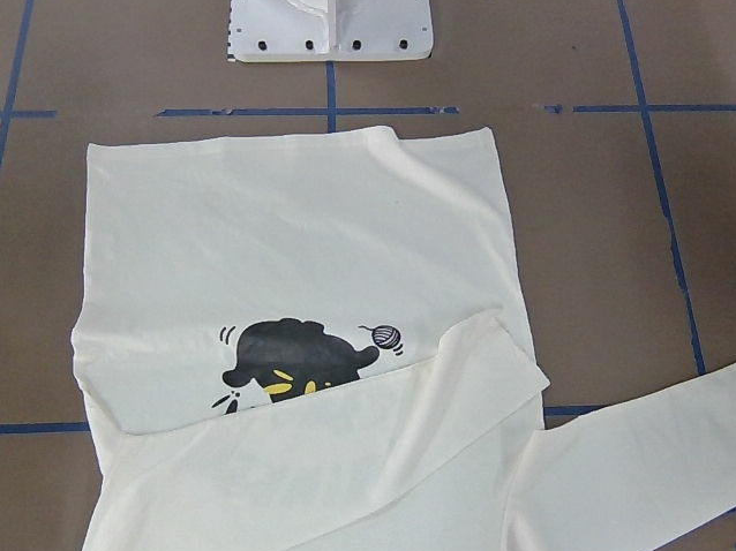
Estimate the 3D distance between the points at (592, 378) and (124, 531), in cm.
50.5
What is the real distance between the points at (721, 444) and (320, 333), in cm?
44.1
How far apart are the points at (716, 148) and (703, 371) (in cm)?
31.3
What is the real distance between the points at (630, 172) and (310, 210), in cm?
39.5
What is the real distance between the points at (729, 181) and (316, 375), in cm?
56.1
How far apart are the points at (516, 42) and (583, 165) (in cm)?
21.2
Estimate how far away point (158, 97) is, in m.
1.001
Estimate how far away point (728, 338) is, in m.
0.891
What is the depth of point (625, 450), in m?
0.830
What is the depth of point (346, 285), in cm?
89.2
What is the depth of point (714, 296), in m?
0.918
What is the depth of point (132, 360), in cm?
84.9
